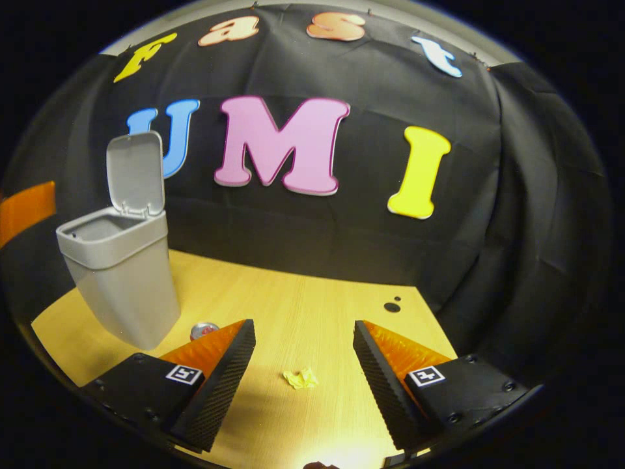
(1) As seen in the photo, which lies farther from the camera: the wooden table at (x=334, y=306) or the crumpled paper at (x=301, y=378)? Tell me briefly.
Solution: The wooden table is farther.
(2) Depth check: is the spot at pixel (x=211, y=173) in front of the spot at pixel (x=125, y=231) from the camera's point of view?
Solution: No.
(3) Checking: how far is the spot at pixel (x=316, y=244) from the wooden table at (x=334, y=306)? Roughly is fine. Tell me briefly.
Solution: Just about 23 centimeters.
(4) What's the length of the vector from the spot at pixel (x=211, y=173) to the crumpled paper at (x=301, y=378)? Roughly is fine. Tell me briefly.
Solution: Around 65 centimeters, point to point.
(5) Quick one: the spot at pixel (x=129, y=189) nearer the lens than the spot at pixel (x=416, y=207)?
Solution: Yes.
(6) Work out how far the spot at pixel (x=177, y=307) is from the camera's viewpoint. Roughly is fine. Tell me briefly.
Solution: That's 39 centimeters.
